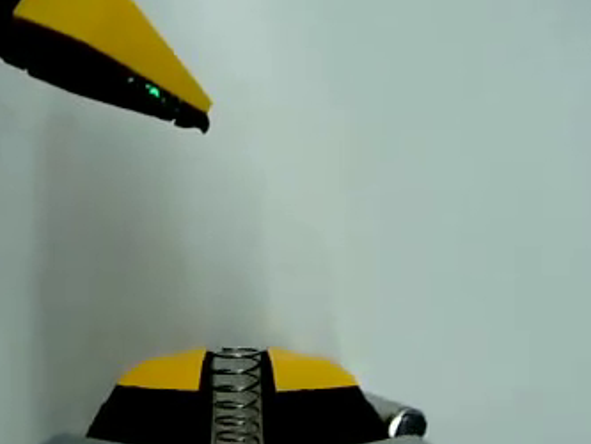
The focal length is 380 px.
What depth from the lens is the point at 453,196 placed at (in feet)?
0.551

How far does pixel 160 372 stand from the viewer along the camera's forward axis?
3.35 inches

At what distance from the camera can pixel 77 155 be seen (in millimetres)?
134

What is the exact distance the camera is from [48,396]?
0.353 feet

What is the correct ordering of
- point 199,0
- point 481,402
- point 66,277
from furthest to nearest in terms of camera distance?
point 199,0 > point 481,402 > point 66,277

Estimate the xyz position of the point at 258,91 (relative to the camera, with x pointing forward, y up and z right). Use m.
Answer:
(0.160, 0.058, -0.016)

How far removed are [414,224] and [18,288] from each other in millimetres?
166

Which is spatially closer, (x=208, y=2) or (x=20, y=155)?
(x=20, y=155)

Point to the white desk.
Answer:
(409,91)

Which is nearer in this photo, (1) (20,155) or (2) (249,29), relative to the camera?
(1) (20,155)

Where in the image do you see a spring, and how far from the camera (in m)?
(235,425), 0.098 m

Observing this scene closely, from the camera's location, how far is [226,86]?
0.158 meters

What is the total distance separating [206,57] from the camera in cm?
16.0

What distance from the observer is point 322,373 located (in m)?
0.092

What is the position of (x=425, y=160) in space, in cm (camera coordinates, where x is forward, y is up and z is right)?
(17.0, 2.7, 6.2)

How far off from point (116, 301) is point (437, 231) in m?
0.136

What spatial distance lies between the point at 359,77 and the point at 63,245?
0.155 m

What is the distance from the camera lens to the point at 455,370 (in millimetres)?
146

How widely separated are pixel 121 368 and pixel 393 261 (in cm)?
11.3
